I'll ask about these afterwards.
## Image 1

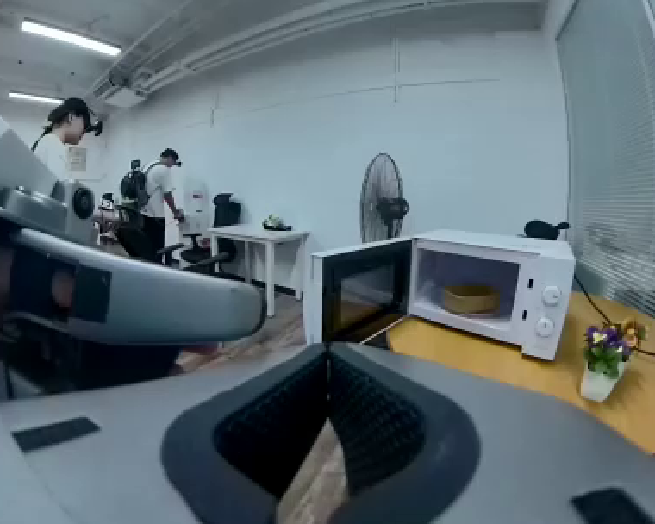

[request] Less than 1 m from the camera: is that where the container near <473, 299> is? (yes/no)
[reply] yes
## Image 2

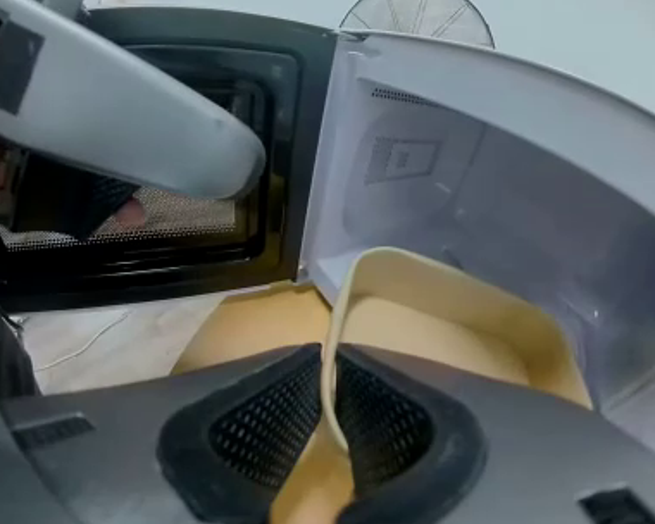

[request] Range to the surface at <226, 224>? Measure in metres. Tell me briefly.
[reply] Maybe 0.21 m.
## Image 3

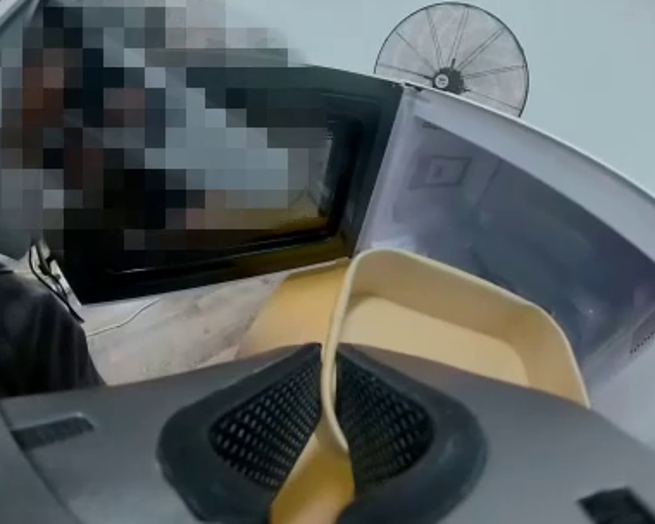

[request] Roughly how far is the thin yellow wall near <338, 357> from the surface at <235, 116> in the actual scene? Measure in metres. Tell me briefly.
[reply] Estimated: 0.19 m.
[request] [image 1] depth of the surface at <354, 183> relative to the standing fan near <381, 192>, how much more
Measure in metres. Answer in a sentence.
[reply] The surface at <354, 183> is 0.51 m farther back.
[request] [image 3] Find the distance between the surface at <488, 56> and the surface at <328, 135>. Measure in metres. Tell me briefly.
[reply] ~1.19 m
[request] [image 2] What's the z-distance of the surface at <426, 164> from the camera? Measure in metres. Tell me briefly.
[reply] 0.31 m, roughly.
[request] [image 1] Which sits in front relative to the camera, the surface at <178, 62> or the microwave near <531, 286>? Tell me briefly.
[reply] The microwave near <531, 286>.
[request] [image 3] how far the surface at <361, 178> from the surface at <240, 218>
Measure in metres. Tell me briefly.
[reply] approx 0.14 m
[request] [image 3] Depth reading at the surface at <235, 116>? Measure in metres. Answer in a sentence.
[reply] I'd say 0.18 m.
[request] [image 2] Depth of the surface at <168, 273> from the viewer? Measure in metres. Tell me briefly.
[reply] Depth: 0.21 m.
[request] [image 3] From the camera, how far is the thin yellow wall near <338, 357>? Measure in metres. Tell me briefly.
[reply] Close to 0.11 m.
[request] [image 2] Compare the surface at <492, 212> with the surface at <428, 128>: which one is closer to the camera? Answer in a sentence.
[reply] The surface at <428, 128> is the nearer one.
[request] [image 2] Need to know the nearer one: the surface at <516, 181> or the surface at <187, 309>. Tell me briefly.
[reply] Looks like the surface at <187, 309>.
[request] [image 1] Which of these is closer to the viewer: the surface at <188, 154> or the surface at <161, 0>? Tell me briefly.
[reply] The surface at <161, 0>, I think.
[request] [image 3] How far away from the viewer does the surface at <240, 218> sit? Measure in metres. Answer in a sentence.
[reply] It's 0.27 m away.
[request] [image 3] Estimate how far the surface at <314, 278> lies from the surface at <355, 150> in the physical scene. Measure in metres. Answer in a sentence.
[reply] They're about 0.18 m apart.
